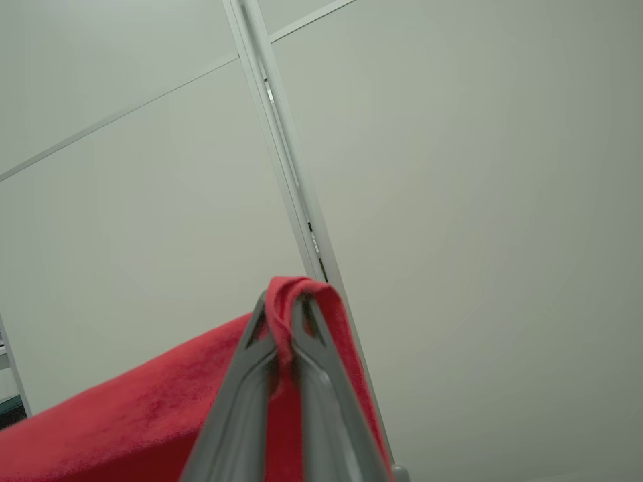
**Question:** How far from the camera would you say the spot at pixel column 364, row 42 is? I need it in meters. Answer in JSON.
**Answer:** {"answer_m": 0.749}

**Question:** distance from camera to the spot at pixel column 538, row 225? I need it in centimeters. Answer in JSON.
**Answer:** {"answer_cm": 69.4}

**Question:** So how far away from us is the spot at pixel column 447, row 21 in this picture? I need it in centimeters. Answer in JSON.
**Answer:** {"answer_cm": 72.3}

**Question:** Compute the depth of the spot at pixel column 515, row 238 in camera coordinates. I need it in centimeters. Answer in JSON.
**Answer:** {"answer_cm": 70.1}

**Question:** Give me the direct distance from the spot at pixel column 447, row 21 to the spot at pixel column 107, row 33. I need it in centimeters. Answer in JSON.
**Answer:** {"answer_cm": 81.0}

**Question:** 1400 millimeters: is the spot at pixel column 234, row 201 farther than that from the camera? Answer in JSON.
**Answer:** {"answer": false}

